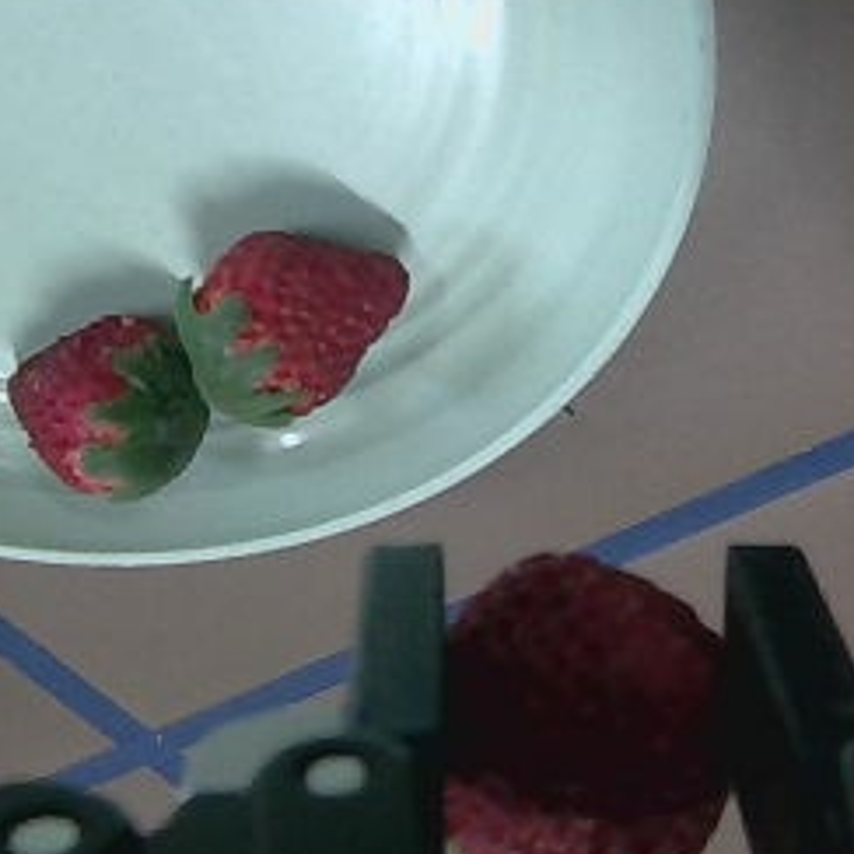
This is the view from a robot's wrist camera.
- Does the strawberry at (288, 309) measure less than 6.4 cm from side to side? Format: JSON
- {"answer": true}
